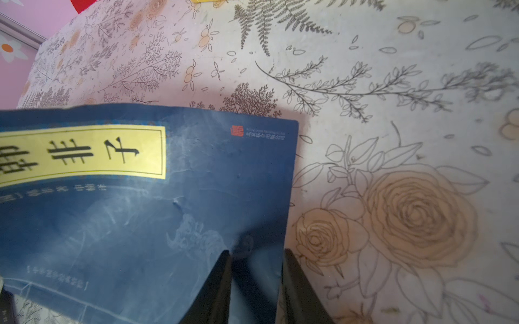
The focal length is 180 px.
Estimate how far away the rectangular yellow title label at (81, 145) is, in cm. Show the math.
Actual span ≈ 2.9 cm
Edge pixels: (81, 126), (83, 174)
Apparent span = √((83 − 81)² + (174 − 126)²) = 48 px
Distance = focal length × actual span / apparent span = 180 × 2.9 / 48 = 10.9 cm
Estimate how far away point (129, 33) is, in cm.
25.3
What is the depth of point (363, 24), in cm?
10.9
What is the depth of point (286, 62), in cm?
12.7
